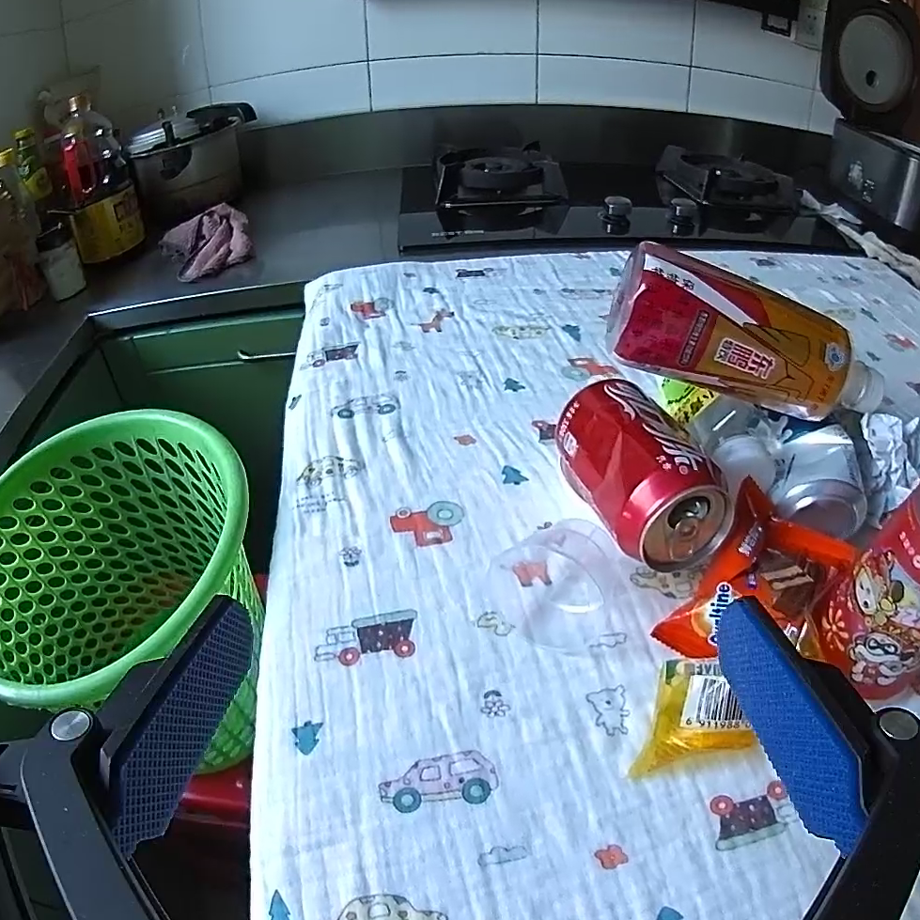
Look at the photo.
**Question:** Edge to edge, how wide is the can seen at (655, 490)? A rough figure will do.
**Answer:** 0.06m

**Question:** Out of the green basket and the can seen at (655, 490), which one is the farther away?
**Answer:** the green basket

